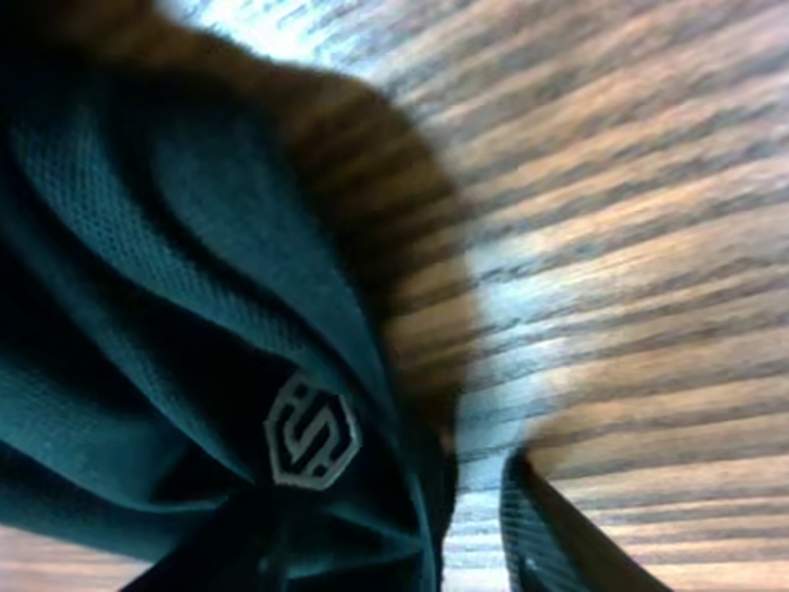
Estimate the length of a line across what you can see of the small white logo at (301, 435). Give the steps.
Actual span ≈ 1.5 cm
Endpoints: (268, 416), (349, 463)
Span in the image = √((349 − 268)² + (463 − 416)²) = 94 px
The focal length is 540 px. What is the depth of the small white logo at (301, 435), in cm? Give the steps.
Depth = focal length × actual span / span in the image = 540 × 1.5 / 94 = 8.6 cm
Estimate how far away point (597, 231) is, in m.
0.061
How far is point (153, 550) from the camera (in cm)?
11.0
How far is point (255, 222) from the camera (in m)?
0.065
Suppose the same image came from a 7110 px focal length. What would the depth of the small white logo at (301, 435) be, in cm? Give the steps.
Depth = focal length × actual span / span in the image = 7110 × 1.5 / 94 = 113.5 cm
